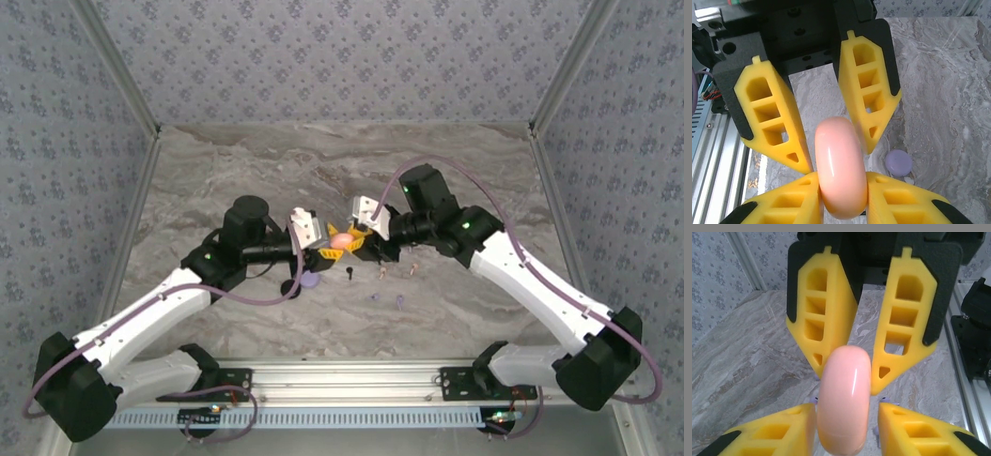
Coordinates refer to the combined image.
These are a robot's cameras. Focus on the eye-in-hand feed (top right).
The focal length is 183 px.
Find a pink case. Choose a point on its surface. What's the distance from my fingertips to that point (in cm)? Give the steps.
Where the fingertips would meet: pixel (843, 181), depth ~ 9.3 cm
Pink case: pixel (841, 173), depth ~ 7.4 cm
Forward = object depth - fingertip depth = 7.4 - 9.3 = -1.9 cm
Right of the fingertips ~ -0.1 cm
Down from the fingertips ~ -1.1 cm
Straight-line distance = sqrt(forward**2 + right**2 + down**2) = sqrt((-1.9)**2 + (-0.1)**2 + (-1.1)**2) = 2.2 cm
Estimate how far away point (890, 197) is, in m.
0.071
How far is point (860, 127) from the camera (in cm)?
10.1
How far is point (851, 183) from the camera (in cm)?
7.3
